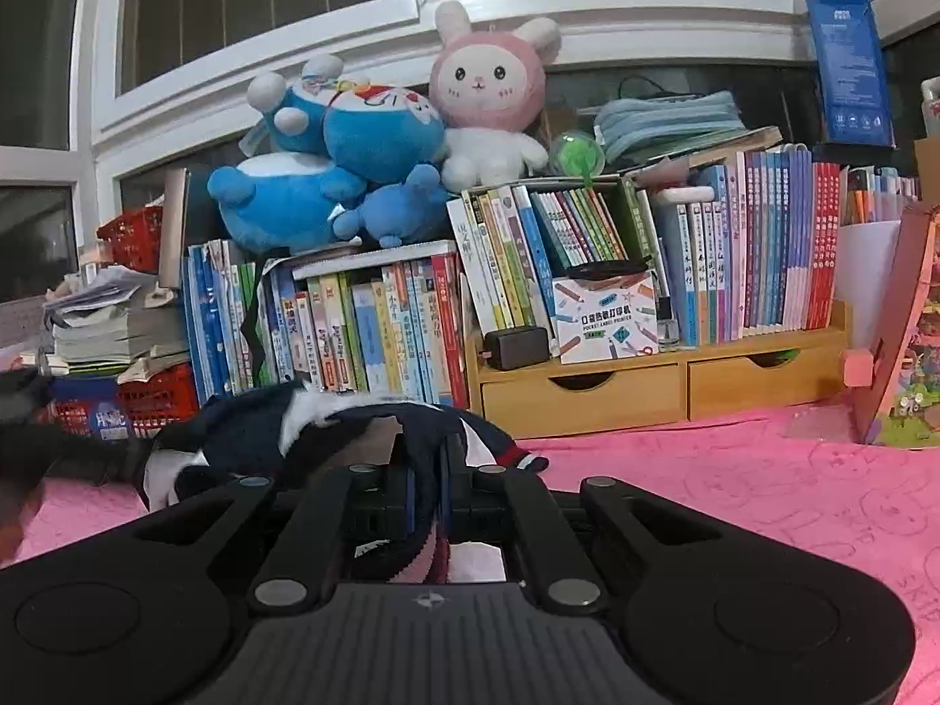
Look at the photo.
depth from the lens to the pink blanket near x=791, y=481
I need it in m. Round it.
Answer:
0.35 m
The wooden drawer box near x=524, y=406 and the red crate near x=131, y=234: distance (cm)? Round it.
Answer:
57 cm
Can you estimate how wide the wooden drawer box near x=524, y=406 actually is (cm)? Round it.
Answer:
7 cm
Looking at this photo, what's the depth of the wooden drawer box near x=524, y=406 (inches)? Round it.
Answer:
22 in
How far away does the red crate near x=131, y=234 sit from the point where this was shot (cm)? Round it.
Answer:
61 cm
